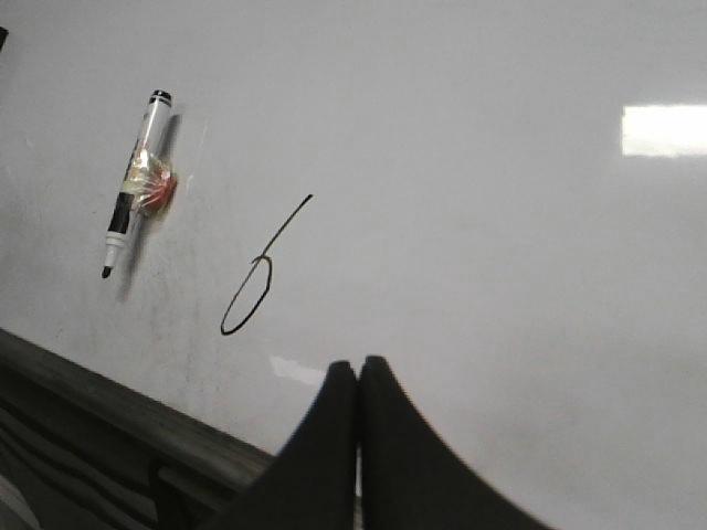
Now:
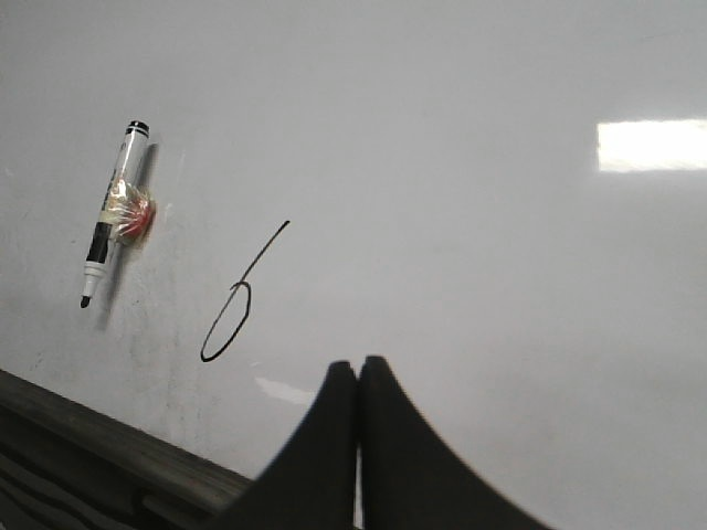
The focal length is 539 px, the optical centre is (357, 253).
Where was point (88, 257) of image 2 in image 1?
[110, 228]
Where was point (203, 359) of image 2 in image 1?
[223, 332]
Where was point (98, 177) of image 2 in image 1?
[121, 146]
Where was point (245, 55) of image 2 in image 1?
[271, 24]
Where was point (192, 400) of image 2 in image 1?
[211, 373]
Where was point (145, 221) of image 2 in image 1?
[166, 192]
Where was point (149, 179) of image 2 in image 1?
[171, 150]
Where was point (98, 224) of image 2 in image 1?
[120, 195]
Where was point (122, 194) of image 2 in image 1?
[144, 165]
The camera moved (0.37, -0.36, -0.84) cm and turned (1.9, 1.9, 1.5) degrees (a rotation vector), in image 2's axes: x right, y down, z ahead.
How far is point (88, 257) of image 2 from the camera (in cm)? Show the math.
Same point in image 1: (110, 228)
Lens distortion: small
Without the rotation = (110, 228) rotated by (-1.9, -1.9, -1.5) degrees = (88, 252)
Shift in y = 252 − 257 = -5 px, too small to triangulate
Depth by eye ≈ 37.3 cm
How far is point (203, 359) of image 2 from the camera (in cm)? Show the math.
Same point in image 1: (223, 332)
Lens distortion: small
Without the rotation = (223, 332) rotated by (-1.9, -1.9, -1.5) degrees = (205, 355)
Shift in y = 355 − 359 = -4 px, too small to triangulate
Depth by eye ≈ 32.3 cm
